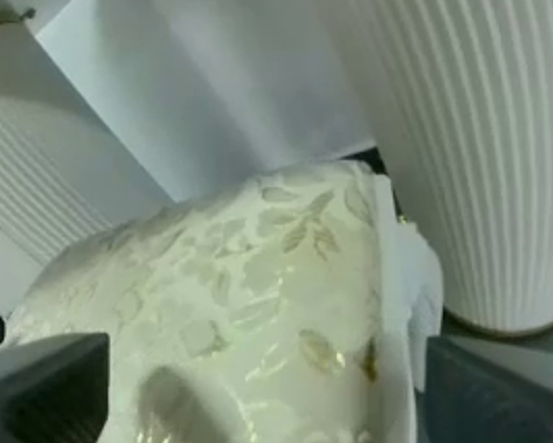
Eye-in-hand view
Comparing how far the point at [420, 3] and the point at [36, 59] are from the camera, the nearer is the point at [420, 3].
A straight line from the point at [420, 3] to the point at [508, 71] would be 7.0 cm long.
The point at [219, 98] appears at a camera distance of 68.9 cm.
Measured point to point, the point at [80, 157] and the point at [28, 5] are 31.1 cm apart.
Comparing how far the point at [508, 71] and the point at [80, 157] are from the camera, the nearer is the point at [508, 71].
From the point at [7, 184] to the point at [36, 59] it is 21.8 cm.
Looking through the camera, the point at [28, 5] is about 37.3 cm away.
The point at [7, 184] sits 33.4 cm from the camera.
